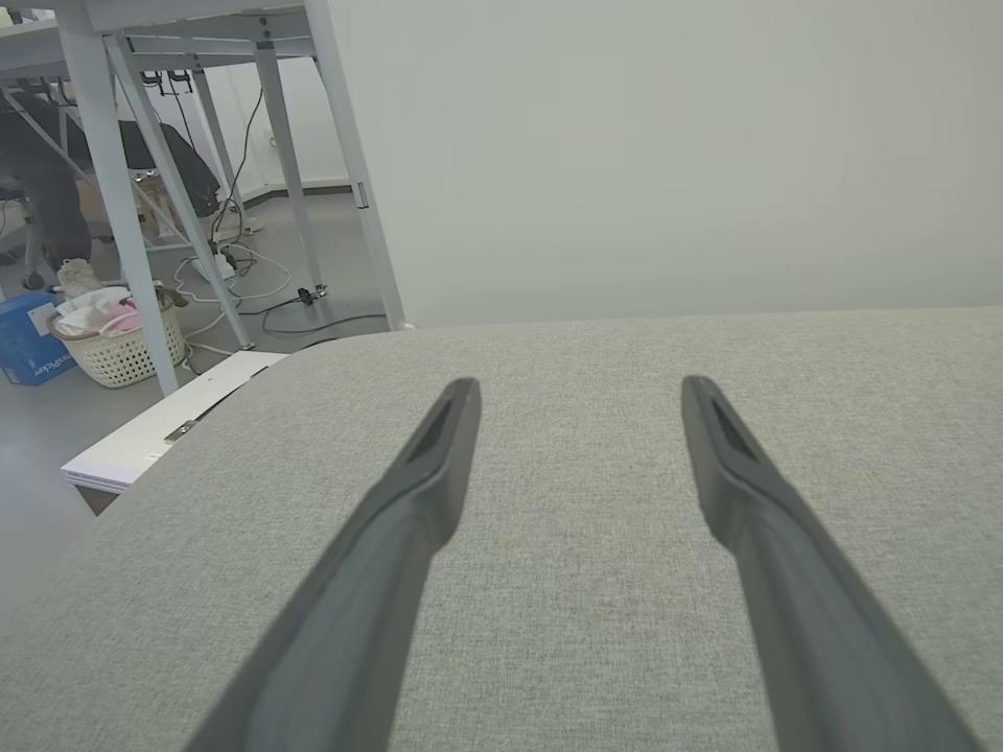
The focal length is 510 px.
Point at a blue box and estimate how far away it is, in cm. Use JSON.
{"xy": [28, 351], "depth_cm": 126.9}
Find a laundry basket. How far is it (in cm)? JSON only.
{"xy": [112, 356], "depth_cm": 118.0}
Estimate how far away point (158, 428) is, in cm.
74.4
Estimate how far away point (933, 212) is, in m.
0.607
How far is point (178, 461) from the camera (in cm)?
36.7
